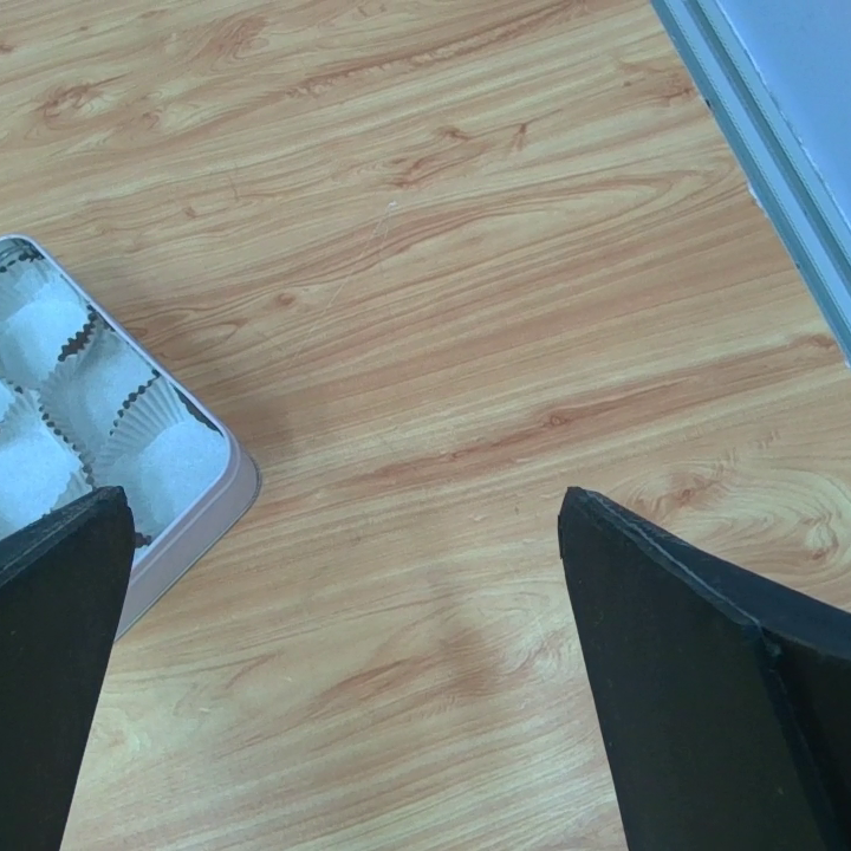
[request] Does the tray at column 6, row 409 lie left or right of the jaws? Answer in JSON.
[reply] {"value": "left"}
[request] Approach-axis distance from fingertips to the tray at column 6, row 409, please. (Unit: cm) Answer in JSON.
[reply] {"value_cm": 16.9}
